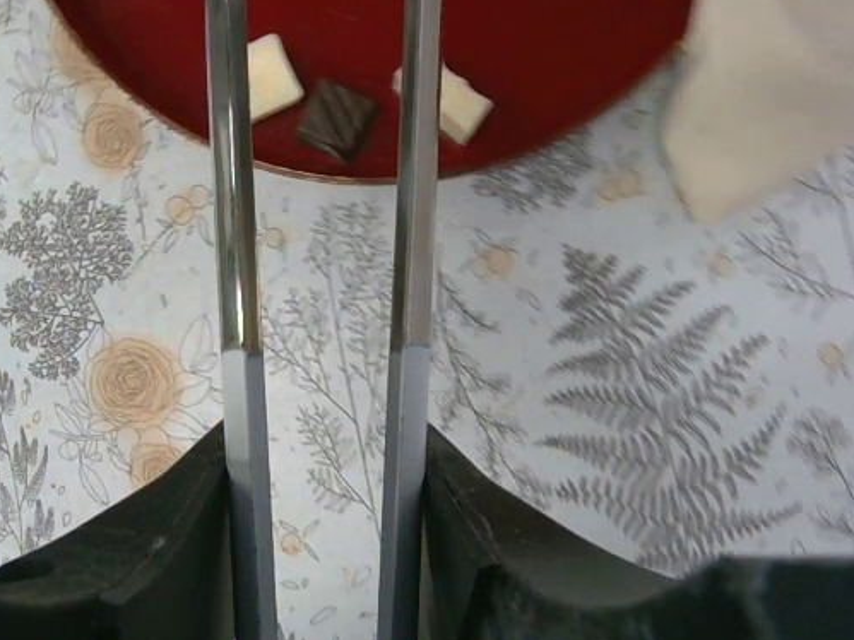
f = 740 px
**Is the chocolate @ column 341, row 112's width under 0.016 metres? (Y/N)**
N

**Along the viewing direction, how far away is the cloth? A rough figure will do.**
0.25 metres

